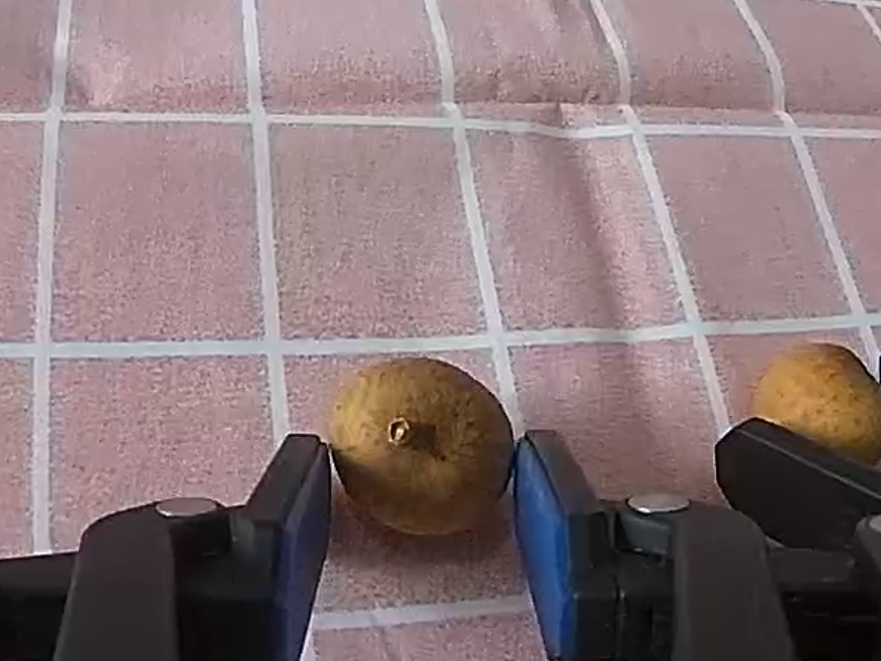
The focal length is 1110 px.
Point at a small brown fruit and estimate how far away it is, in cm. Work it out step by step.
Location: (415, 427)
Endpoints: (419, 358), (419, 535)
Apparent size = 535 − 358 = 177 px
Real size ≈ 2.5 cm
Depth = focal length × real size ÷ apparent size = 1110 × 2.5 ÷ 177 = 15.7 cm
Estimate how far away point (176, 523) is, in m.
0.104
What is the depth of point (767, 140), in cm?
23.6
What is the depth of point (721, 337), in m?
0.202
